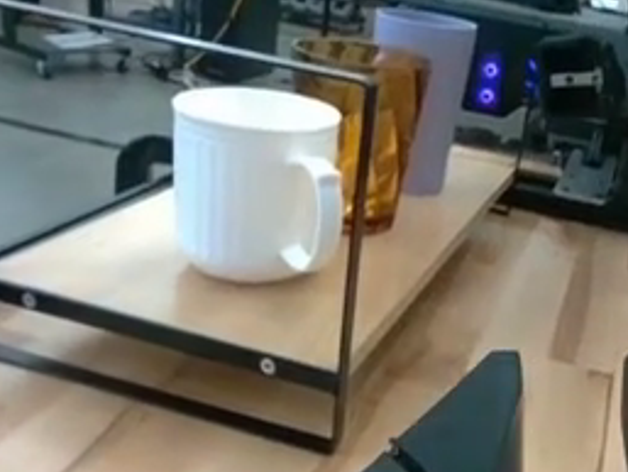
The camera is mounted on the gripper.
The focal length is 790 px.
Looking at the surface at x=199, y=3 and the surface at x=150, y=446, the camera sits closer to the surface at x=150, y=446.
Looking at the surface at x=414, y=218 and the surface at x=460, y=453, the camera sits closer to the surface at x=460, y=453.
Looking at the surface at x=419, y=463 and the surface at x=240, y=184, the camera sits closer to the surface at x=419, y=463.
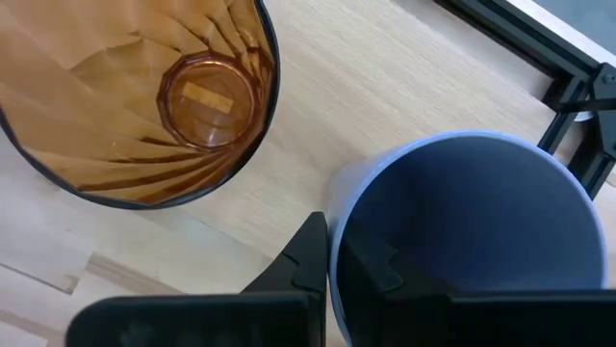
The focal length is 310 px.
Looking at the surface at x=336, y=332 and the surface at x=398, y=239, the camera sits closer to the surface at x=398, y=239.
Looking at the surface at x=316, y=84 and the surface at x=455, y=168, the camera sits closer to the surface at x=455, y=168.
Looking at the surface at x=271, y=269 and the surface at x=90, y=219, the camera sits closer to the surface at x=271, y=269.
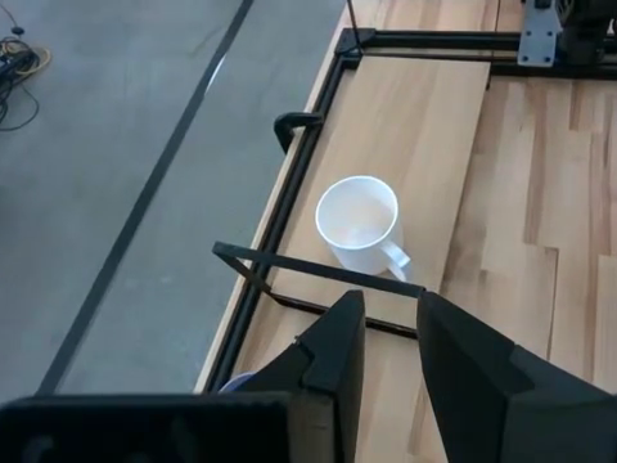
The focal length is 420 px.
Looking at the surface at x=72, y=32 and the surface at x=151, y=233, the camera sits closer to the surface at x=151, y=233.
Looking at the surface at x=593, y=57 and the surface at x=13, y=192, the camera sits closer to the surface at x=593, y=57.
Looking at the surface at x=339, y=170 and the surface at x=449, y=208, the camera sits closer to the surface at x=449, y=208.
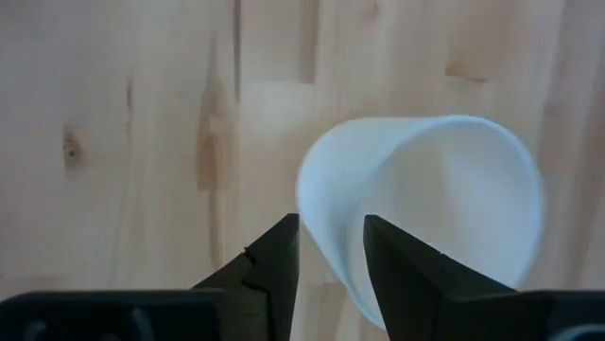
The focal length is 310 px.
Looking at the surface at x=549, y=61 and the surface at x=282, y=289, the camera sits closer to the surface at x=282, y=289.
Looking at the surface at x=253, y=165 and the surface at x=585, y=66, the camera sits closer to the surface at x=253, y=165.
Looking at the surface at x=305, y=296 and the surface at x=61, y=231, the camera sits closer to the surface at x=61, y=231.
